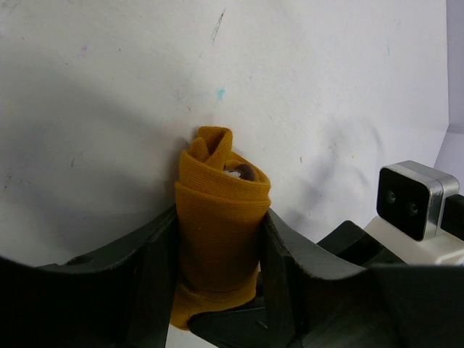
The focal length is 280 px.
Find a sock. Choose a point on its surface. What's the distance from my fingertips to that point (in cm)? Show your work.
Where the fingertips would meet: at (219, 209), depth: about 14.9 cm
Sock: at (222, 202), depth: about 11.8 cm
Forward = object depth - fingertip depth = 11.8 - 14.9 = -3.1 cm
Right of the fingertips: about 0.3 cm
Down from the fingertips: about -0.7 cm
Straight-line distance = sqrt(forward^2 + right^2 + down^2) = sqrt((-3.1)^2 + 0.3^2 + (-0.7)^2) = 3.2 cm
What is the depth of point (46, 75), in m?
0.095
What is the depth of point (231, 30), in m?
0.146
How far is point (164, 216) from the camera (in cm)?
12.0
